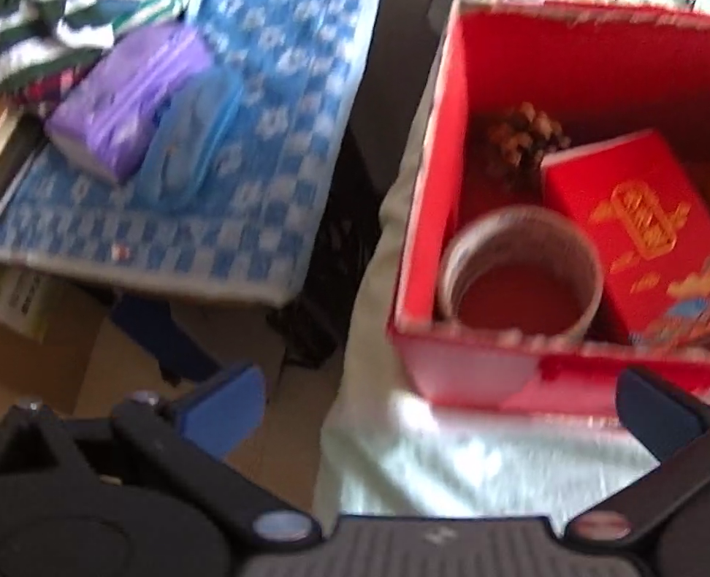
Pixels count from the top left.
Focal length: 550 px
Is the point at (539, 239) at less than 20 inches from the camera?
Yep
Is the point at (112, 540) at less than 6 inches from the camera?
Yep
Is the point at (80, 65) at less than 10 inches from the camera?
Nope
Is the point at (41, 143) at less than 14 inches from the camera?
Nope
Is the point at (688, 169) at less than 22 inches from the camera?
Yep
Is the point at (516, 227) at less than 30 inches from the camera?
Yep
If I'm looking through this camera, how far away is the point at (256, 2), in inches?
Around 22.1 inches
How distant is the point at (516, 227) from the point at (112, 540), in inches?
Around 10.7 inches
